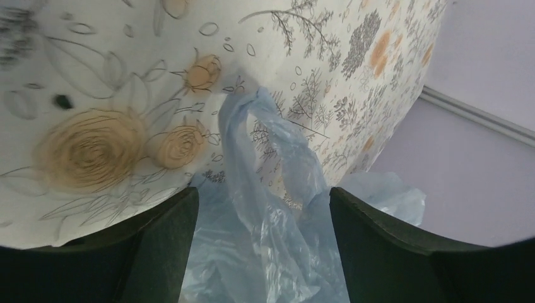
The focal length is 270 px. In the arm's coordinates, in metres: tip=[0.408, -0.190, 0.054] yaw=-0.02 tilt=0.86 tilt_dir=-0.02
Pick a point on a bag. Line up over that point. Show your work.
Bag: pixel (279, 244)
Where the gripper would land: (249, 177)
Offset right in the image ≈ -0.013 m, ignoring height (the point only appears right of the landing spot because of the viewpoint)
Offset up in the image ≈ -0.020 m
Image right, in the arm's axes = (cos(yaw), sin(yaw)) = (cos(-0.02), sin(-0.02)) = (1.000, -0.020)
Image up, in the arm's axes = (-sin(yaw), cos(yaw)) = (0.020, 1.000)
Move = offset right × image right + offset up × image up = -0.013 × (1.000, -0.020) + (-0.020) × (0.020, 1.000) = (-0.013, -0.020) m
New position = tip + move = (0.408, -0.190) + (-0.013, -0.020) = (0.395, -0.210) m
Distance to move = √((-0.013)² + (-0.020)²) = 0.024 m
Lined up before the move (within 0.02 m)? 0.024 ≥ 0.02, so no
